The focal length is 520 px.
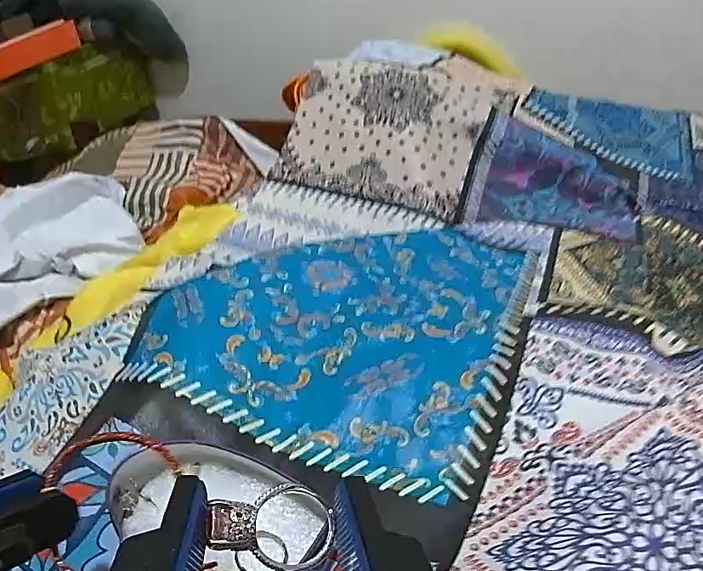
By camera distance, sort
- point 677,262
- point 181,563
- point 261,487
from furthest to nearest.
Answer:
point 677,262, point 261,487, point 181,563

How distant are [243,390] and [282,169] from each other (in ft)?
1.25

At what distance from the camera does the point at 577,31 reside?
45.73 inches

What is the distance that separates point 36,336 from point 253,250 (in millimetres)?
300

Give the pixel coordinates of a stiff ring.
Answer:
(271,526)

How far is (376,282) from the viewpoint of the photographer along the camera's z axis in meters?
0.36

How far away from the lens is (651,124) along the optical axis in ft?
2.19

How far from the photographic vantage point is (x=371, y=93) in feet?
1.96

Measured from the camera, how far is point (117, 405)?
10.67 inches

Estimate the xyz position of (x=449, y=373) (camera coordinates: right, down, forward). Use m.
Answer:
(0.054, 0.046, 0.280)

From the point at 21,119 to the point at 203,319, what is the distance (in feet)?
4.76

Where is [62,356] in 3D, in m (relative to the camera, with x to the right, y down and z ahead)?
(-0.190, 0.043, 0.307)

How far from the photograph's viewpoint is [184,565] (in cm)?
7.8

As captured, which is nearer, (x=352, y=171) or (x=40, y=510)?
(x=40, y=510)

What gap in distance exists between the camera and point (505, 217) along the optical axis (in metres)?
0.55

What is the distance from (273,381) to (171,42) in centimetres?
154.1

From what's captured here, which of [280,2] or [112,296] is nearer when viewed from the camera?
[112,296]

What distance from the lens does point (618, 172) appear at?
591 millimetres
